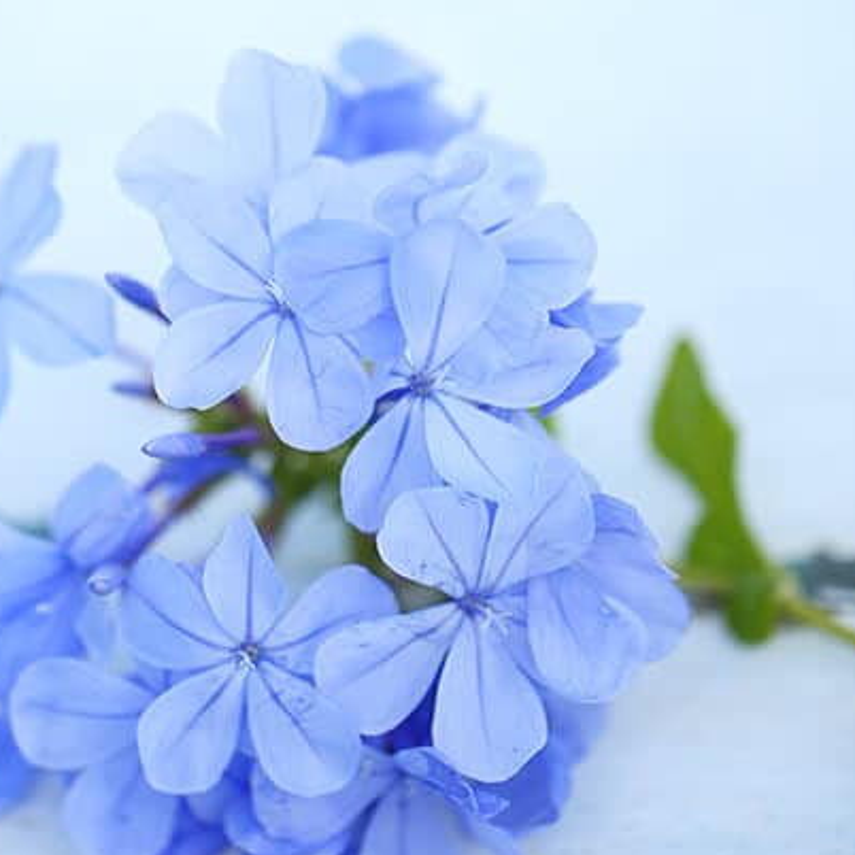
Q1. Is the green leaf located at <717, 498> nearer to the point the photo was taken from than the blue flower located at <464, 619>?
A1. no

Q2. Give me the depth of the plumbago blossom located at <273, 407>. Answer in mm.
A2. about 251 mm

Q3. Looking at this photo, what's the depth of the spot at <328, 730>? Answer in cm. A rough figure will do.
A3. about 25 cm

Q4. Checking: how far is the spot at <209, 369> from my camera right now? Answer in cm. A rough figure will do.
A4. about 25 cm

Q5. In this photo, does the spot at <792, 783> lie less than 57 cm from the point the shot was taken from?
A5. yes

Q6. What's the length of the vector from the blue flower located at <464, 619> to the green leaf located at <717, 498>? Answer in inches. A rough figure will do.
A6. about 2 in

